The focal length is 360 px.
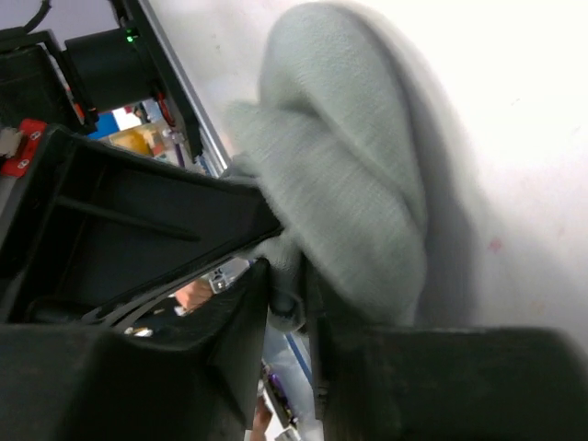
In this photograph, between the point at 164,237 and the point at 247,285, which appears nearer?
the point at 247,285

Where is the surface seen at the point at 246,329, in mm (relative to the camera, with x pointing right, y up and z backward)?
(-15, -34, -113)

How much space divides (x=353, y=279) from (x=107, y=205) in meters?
0.10

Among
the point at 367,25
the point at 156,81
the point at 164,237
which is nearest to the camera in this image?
the point at 367,25

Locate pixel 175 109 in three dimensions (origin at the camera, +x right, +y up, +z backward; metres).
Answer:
(-0.097, 0.091, -0.294)

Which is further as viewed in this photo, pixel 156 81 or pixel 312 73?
pixel 156 81

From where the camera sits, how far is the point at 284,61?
0.284 feet

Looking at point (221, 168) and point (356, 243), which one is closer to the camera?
point (356, 243)

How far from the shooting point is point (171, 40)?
249mm

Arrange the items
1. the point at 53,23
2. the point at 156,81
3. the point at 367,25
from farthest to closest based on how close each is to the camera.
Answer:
the point at 53,23
the point at 156,81
the point at 367,25

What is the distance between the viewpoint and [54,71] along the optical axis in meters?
0.28

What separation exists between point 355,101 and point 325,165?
0.02m

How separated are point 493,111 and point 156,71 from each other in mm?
312

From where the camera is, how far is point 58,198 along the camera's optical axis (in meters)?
0.12

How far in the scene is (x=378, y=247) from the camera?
8.0 cm

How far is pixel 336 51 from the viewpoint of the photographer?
0.07 m

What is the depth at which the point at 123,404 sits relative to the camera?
46 millimetres

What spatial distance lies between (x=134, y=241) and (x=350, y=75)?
10.1cm

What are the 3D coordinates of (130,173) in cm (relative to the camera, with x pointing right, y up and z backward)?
(-6.2, 1.8, -13.8)

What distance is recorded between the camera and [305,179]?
87 millimetres

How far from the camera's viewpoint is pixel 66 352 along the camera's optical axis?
3.5cm

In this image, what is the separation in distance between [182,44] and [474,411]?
9.67 inches

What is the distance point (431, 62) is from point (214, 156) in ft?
0.76
